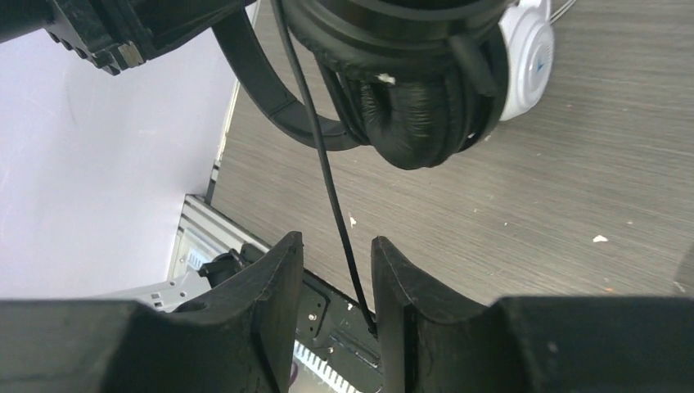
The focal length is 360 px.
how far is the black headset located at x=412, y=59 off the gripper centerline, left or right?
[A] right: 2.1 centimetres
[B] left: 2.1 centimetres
[A] right: 2.1 centimetres
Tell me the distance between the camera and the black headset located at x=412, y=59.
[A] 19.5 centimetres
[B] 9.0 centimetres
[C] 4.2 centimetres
[B] 9.0 centimetres
